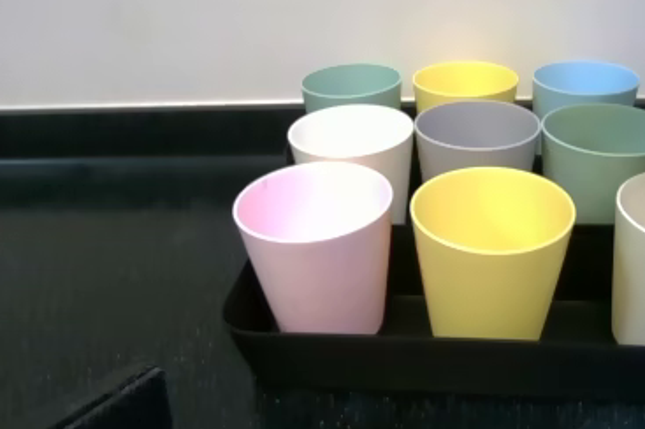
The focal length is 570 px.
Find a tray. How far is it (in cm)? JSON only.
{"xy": [572, 364], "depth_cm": 26.1}
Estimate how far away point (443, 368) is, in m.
0.269
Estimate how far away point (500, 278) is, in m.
0.244
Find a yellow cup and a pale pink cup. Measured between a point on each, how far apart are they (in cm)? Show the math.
Yellow cup: at (489, 213), depth ≈ 30.1 cm
Pale pink cup: at (310, 211), depth ≈ 29.8 cm
Difference across the image ≈ 9.4 cm
Depth difference = 30.1 - 29.8 = 0.3 cm
Straight-line distance = √(difference across the image² + depth difference²) = √(9.4² + 0.3²) = 9.4 cm
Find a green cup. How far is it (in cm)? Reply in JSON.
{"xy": [616, 138], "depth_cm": 35.4}
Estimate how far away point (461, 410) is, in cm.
27.5
